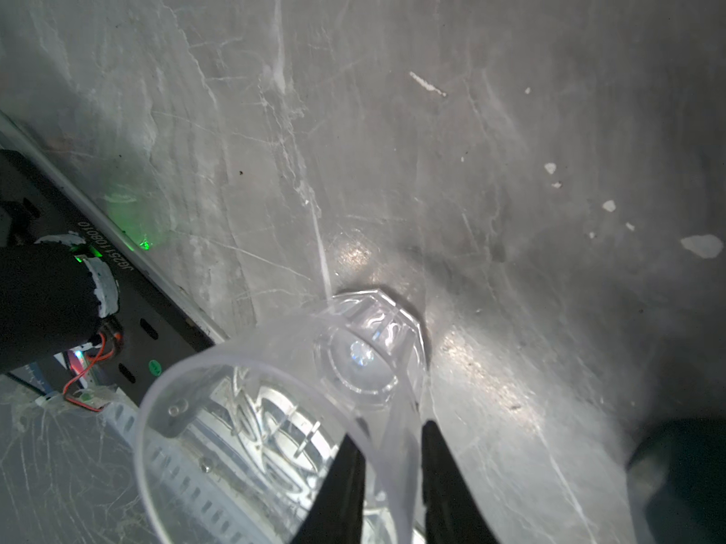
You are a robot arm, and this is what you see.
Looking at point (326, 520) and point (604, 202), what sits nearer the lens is point (326, 520).
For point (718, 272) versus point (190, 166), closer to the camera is point (718, 272).
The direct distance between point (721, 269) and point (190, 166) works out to 24.8 centimetres.
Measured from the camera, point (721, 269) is 10.6 centimetres away.
